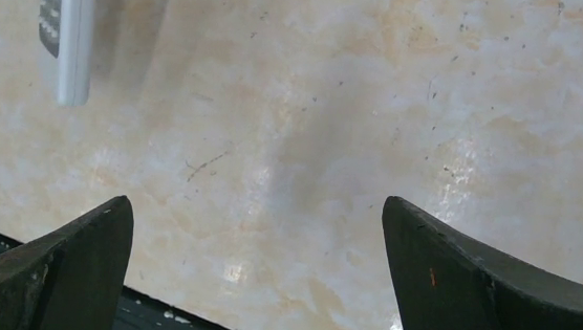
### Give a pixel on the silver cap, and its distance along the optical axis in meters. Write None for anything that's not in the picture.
None

